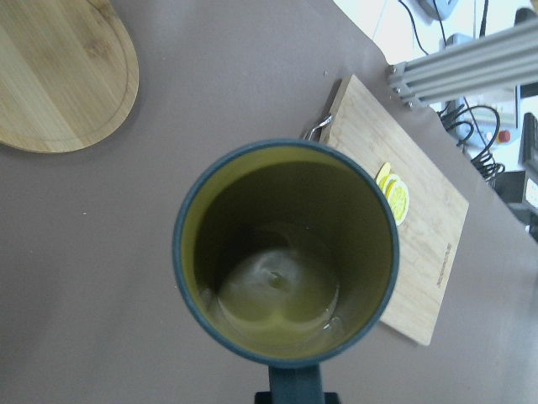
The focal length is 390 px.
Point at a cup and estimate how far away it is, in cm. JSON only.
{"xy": [287, 252], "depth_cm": 19.7}
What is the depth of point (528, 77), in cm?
43.5
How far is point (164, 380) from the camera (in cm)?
35.0
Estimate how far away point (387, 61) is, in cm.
54.3
